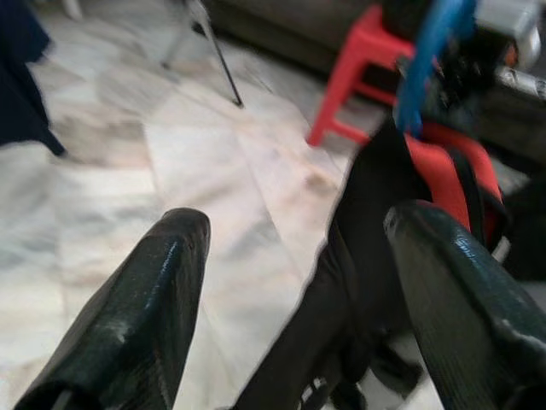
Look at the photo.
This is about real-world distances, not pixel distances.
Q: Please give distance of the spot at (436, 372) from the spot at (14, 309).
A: About 1007 mm.
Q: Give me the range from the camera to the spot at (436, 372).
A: It's about 76 mm away.
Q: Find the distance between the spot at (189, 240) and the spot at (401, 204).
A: Roughly 60 mm.
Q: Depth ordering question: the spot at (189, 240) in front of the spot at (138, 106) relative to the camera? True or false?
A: True
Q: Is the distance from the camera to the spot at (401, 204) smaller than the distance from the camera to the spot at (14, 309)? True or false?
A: True
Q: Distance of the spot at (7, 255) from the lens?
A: Somewhere near 875 mm.
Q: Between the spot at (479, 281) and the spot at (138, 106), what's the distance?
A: That's roughly 1388 mm.
